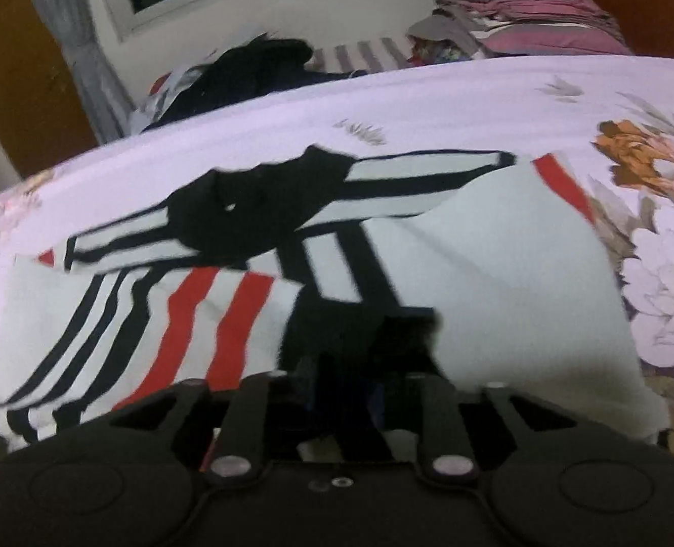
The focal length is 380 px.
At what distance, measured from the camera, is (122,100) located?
60.68 inches

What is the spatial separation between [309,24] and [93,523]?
1832mm

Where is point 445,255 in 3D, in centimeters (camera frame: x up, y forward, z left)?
(1.0, 19.8, -5.9)

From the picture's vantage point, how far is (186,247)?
10.26 inches

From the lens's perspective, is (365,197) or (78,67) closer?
(365,197)

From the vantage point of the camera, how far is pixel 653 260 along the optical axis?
17.2 centimetres

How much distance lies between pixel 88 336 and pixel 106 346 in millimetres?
26

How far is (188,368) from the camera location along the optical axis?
0.180m

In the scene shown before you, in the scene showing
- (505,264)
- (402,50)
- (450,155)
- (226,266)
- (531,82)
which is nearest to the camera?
(505,264)

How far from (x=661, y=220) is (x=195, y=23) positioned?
6.156ft

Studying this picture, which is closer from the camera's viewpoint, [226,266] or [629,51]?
[226,266]

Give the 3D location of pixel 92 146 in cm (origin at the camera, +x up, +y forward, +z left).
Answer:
(71.5, 173.1, 139.7)

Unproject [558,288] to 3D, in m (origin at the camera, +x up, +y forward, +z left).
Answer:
(-0.008, 0.165, -0.111)

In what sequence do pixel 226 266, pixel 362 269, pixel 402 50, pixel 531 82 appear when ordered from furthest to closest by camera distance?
pixel 402 50, pixel 531 82, pixel 226 266, pixel 362 269

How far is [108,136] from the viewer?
1573mm

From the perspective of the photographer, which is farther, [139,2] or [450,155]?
[139,2]

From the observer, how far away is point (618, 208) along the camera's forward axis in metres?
0.204

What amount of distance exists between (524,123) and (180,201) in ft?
1.010

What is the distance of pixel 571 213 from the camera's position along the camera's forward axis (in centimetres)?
18.8

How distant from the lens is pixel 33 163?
5.742 feet

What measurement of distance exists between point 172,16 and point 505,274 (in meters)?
1.890

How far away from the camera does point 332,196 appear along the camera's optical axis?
0.264m

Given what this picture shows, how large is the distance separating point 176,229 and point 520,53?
791 millimetres
